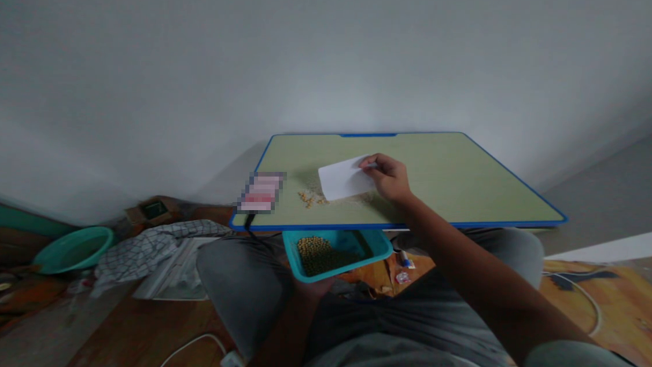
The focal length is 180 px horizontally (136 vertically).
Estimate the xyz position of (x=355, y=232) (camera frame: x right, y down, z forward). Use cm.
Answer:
(7.5, 16.5, 44.4)

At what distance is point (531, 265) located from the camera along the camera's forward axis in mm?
342

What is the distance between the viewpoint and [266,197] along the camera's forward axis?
37.0 cm

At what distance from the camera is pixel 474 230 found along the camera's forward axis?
446 millimetres

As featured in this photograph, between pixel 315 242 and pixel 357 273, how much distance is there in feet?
1.99

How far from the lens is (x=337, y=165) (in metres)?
0.36

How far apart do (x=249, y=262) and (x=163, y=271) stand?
0.68m

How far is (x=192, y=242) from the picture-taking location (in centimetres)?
87.6

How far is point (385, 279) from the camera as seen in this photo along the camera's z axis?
2.656ft

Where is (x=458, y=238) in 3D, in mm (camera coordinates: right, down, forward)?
(201, 110, 261)

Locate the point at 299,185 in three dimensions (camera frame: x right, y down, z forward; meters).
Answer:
(-0.058, 0.006, 0.418)

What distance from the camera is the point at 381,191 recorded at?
12.19 inches

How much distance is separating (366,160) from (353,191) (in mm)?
91

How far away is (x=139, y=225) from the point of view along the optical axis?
96.7 cm

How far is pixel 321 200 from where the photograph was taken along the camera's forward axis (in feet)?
1.23

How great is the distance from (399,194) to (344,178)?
0.374 feet

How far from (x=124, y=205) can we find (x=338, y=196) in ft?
4.24

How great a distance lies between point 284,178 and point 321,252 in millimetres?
244
